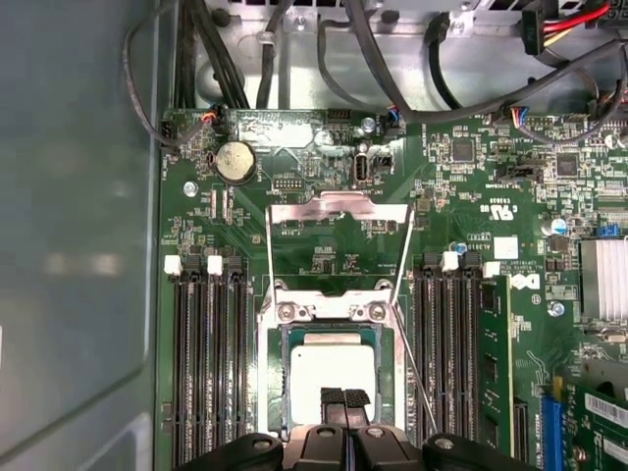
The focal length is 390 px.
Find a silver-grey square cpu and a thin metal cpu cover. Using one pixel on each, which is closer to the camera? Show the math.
Silver-grey square cpu: pixel (334, 366), depth ~ 19.3 cm
Thin metal cpu cover: pixel (339, 206), depth ~ 15.7 cm
Compare the depths: 15.7 < 19.3
Closer: thin metal cpu cover
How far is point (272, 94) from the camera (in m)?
0.225
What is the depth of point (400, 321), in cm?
19.4
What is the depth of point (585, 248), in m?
0.205
